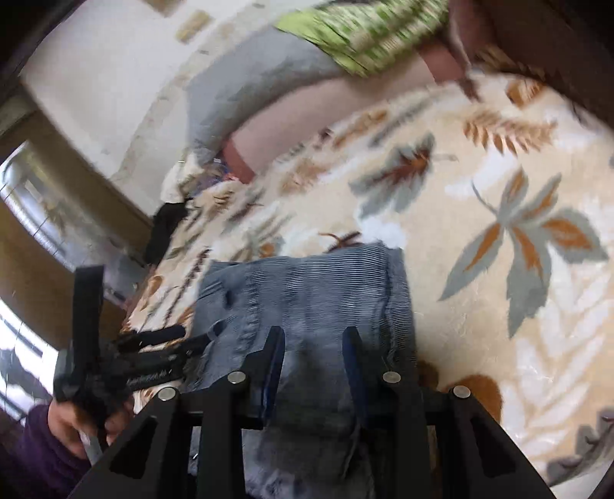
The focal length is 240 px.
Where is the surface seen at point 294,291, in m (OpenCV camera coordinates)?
(-0.012, 0.015, 0.171)

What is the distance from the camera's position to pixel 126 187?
1.104m

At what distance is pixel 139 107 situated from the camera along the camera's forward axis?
0.748 metres

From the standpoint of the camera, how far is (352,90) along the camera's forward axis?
0.481 m

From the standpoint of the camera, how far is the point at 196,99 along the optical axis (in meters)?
0.623

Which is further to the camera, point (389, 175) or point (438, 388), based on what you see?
point (389, 175)

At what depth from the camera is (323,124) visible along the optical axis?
22.51 inches

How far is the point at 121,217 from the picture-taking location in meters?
1.089

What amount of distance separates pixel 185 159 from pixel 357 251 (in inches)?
36.61

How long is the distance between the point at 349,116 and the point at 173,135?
0.918 metres

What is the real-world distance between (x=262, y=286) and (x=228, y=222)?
43.1 cm

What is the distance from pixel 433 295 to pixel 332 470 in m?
0.137

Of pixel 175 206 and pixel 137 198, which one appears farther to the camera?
pixel 137 198

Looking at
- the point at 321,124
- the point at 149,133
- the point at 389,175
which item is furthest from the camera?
the point at 149,133

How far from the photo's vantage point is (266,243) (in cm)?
37.2

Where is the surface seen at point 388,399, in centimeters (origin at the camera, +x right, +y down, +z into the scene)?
(2.6, 4.4, 6.8)

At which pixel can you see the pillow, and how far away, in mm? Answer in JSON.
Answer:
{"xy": [245, 88], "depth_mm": 516}

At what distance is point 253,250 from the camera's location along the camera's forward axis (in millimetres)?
386
